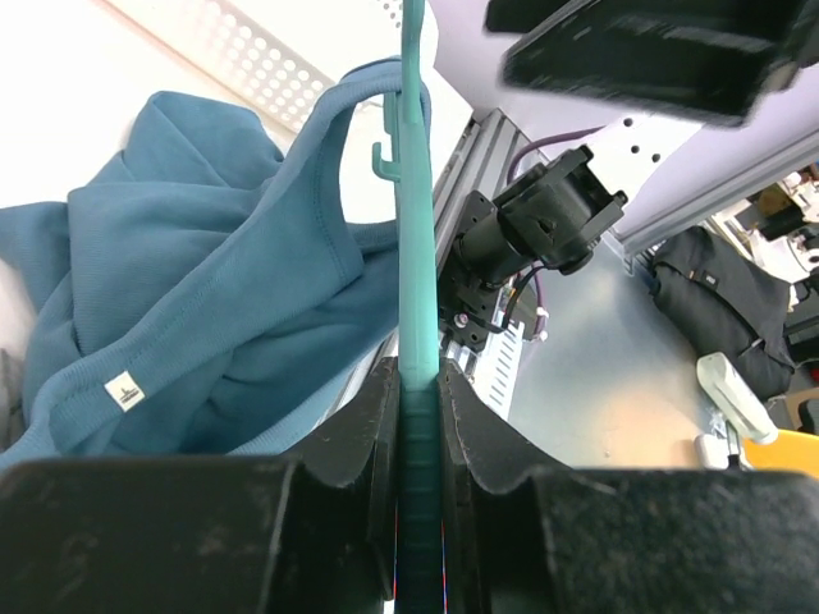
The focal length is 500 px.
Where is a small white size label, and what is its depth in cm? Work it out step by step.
Pixel: (123, 389)
Opposite edges: (115, 378), (135, 405)
Span in the image = √((135 − 115)² + (405 − 378)²) = 34 px
Real span ≈ 1.5 cm
Depth = focal length × real span ÷ span in the image = 500 × 1.5 ÷ 34 = 22.1 cm
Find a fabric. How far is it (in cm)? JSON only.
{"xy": [718, 297], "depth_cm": 72.4}
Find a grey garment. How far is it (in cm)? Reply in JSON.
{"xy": [13, 425], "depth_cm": 22.2}
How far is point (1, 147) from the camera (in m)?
0.278
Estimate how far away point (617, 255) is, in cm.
75.6
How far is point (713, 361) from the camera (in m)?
0.738
